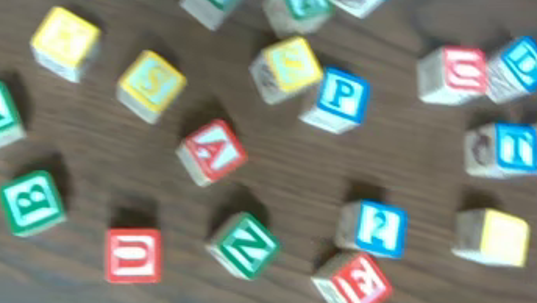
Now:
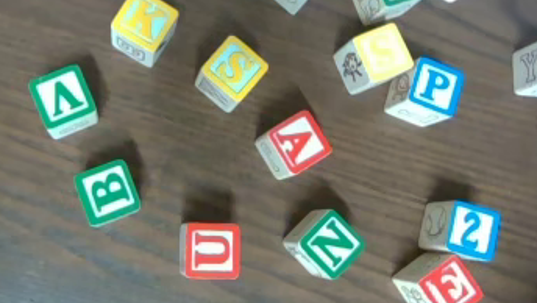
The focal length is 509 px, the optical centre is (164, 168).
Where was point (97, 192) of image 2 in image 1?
[20, 203]
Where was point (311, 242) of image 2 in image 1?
[229, 245]
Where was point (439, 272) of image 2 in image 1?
[350, 269]
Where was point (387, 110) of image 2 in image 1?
[302, 118]
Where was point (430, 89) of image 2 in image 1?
[337, 98]
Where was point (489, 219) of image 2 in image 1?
[396, 218]
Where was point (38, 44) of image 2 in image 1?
out of view
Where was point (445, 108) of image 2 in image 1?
[352, 115]
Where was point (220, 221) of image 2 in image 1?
[142, 226]
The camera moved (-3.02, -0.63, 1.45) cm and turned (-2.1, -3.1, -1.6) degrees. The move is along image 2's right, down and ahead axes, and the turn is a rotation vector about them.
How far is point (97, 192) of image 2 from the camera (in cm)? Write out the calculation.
Same point in image 1: (20, 203)
Lens distortion: small
With the camera's turn undone = (20, 203) rotated by (2.1, 3.1, 1.6) degrees = (49, 180)
Disparity in x = 49 - 97 = -48 px
Pixels from centre = 49 - 164 = -115 px
Depth = (focal length * move right - pixels from centre * move ahead) / disparity = (509 * (-3.02) - (-115) * 1.45) / (-48) = (-1537.18 - (-166.75)) / (-48) = -1370.43 / (-48) = 28.6 cm
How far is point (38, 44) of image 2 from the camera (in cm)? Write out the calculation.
Same point in image 1: out of view, so can't triangulate
Depth ≈ 31.8 cm
